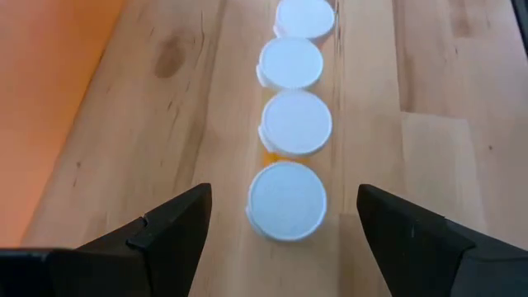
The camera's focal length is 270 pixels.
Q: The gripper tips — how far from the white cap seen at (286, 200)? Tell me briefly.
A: The distance from the fingertips to the white cap seen at (286, 200) is 0.8 inches.
